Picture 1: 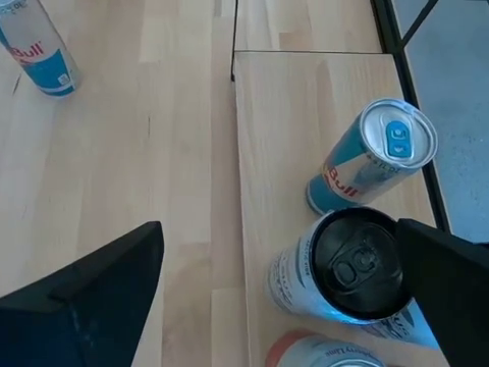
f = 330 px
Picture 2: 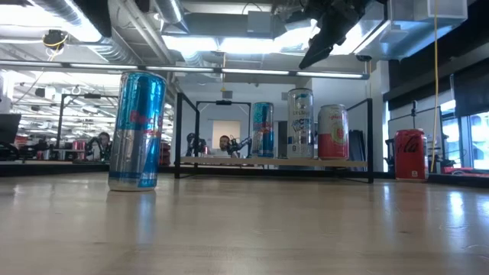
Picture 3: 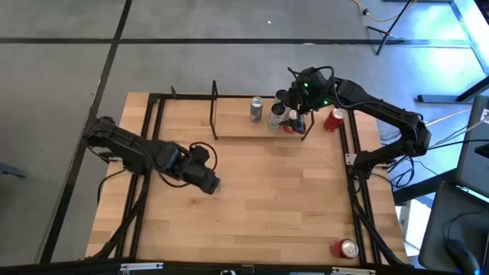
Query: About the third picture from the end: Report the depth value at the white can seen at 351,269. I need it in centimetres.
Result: around 15.9 centimeters
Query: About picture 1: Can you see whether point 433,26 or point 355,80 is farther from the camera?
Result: point 433,26
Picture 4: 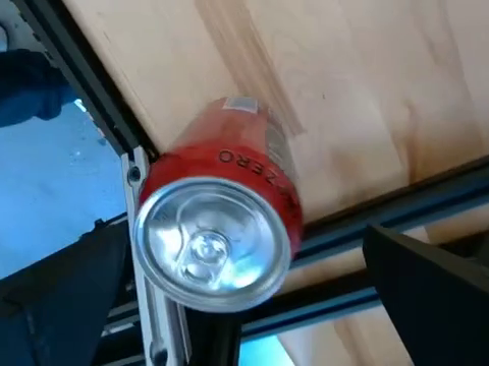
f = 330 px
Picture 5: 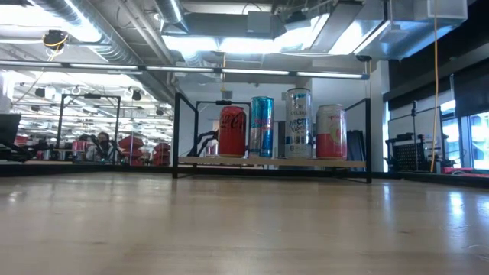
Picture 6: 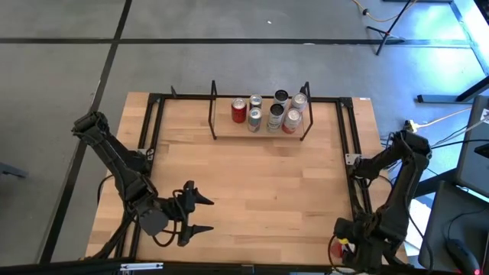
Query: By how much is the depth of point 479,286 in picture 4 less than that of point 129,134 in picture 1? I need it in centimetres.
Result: 31.7 centimeters
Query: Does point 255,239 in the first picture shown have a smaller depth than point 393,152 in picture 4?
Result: no
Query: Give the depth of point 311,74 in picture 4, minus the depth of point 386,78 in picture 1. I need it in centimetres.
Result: -18.6 centimeters
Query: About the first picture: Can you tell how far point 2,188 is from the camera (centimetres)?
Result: around 35.6 centimeters
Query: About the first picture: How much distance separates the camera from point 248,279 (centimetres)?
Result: around 30.3 centimeters
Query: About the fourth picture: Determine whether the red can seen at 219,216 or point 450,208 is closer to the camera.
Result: the red can seen at 219,216
